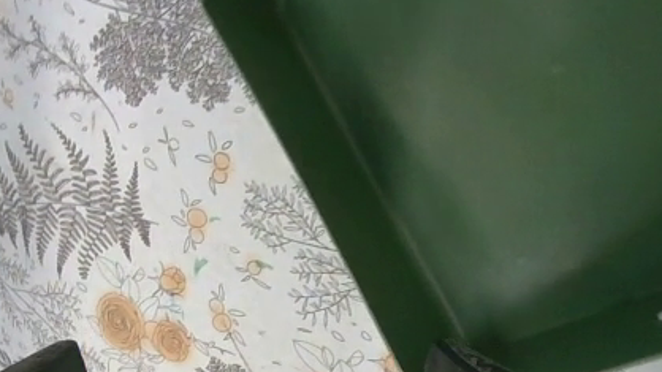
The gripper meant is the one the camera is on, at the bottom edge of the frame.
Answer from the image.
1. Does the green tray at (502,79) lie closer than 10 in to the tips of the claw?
Yes
